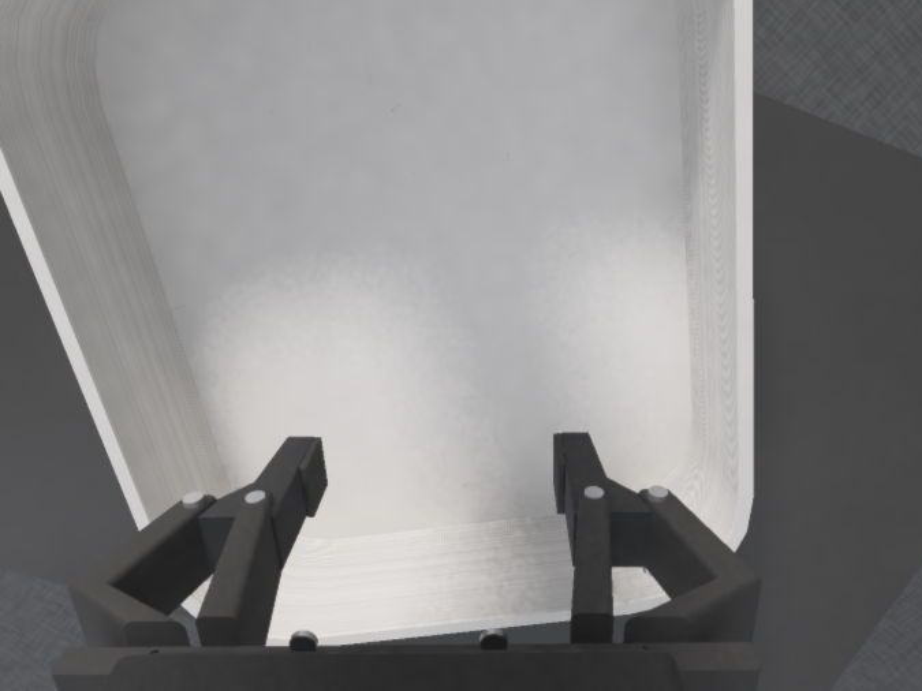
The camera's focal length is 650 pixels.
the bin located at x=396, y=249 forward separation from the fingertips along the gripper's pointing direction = 12.8 centimeters
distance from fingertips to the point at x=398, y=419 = 14.4 centimeters
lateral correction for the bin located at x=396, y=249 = 3.0 centimeters to the left
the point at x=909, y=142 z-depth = 28.1 centimeters
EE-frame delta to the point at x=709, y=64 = 9.1 centimeters to the right, 10.6 centimeters up, 8.9 centimeters forward
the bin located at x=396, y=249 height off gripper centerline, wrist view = 2.7 centimeters up
